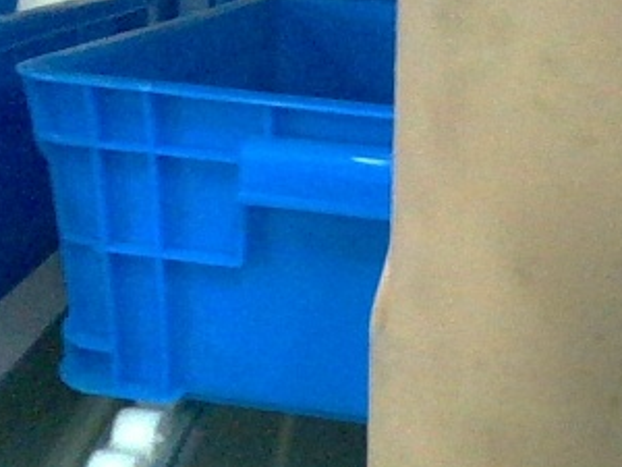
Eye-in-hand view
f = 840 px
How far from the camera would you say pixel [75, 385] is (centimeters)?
Maybe 42.3 cm.

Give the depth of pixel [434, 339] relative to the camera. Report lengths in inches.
I'd say 2.4 in.

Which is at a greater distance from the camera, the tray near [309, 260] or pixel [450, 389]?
The tray near [309, 260], I'd say.

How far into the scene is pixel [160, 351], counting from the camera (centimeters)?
Its depth is about 40.8 cm.

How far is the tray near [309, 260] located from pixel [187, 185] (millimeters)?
63 mm

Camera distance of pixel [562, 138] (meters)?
Close to 0.055 m.

